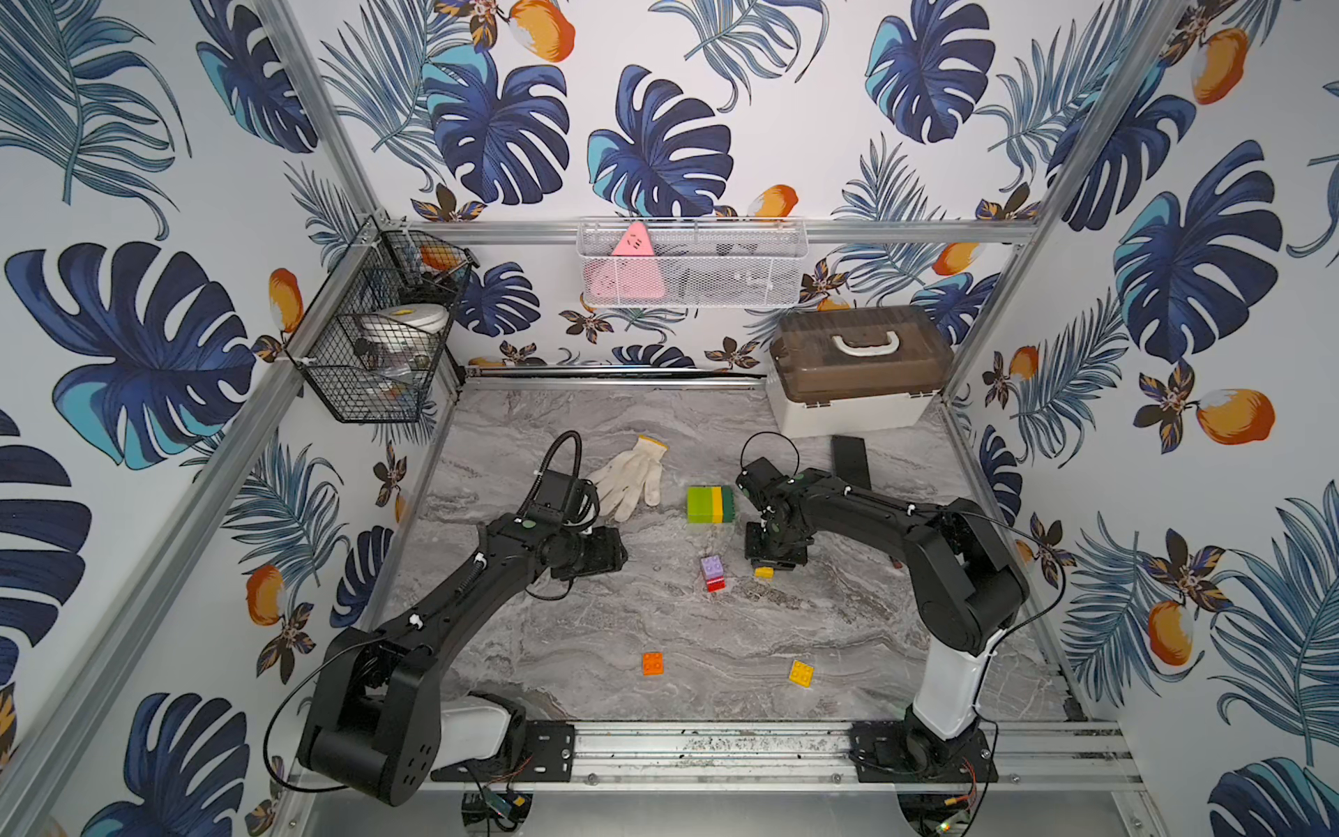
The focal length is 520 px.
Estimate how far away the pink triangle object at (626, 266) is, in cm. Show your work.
Edges: (626, 231), (626, 302)
Physical size ~ 11.9 cm
Size in pixels = 302 - 231 = 71 px
Distance from the camera = focal length * physical size / size in pixels = 520 * 11.9 / 71 = 87.2 cm
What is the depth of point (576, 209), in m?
0.938
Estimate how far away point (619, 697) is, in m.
0.816
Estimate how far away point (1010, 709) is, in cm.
79.9
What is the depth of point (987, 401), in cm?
113.3
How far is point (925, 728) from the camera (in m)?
0.657
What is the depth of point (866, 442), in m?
1.123
